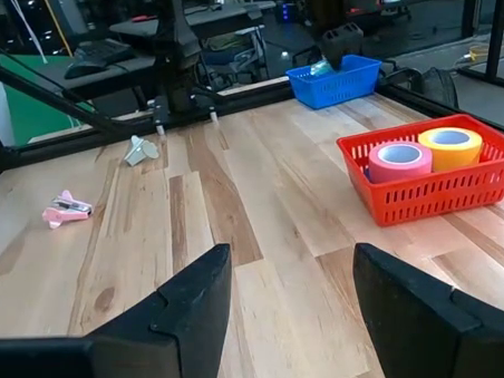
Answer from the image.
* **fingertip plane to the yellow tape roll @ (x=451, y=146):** 253 millimeters
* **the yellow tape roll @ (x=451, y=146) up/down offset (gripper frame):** down 23 millimeters
